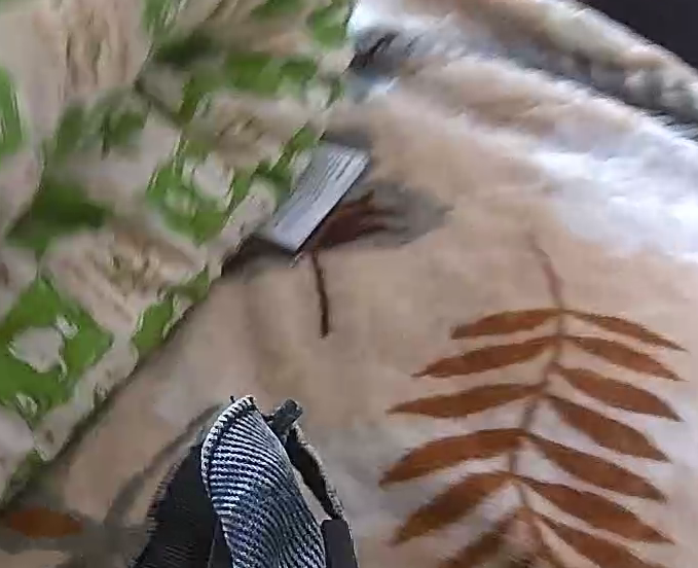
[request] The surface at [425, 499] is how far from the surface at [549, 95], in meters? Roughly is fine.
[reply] 0.21 m
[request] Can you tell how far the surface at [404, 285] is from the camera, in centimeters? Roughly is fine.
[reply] 25 cm
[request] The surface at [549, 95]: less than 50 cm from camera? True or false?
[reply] True
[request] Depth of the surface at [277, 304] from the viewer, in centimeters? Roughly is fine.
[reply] 24 cm
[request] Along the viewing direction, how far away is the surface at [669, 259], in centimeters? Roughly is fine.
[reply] 26 cm
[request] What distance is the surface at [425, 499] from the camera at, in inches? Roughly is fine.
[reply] 8 in
